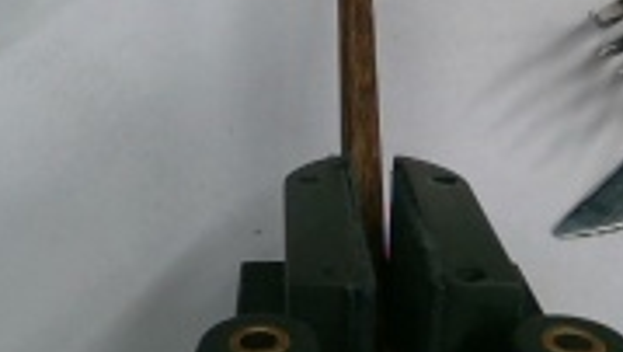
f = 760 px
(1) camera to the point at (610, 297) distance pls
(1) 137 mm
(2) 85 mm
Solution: 1
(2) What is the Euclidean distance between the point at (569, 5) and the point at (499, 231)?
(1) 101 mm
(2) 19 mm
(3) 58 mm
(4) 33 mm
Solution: 3
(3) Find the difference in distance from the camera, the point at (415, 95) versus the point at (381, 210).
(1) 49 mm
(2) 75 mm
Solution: 1
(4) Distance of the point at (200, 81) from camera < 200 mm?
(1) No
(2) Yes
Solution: 2
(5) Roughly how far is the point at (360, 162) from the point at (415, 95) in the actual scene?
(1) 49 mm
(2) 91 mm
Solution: 1
